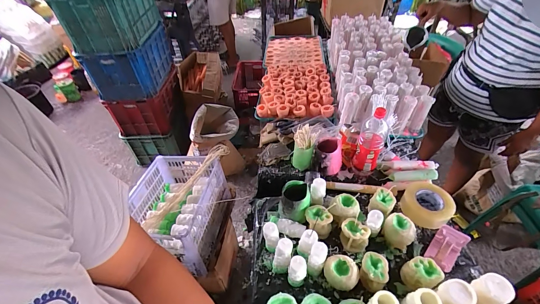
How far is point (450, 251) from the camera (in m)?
0.667
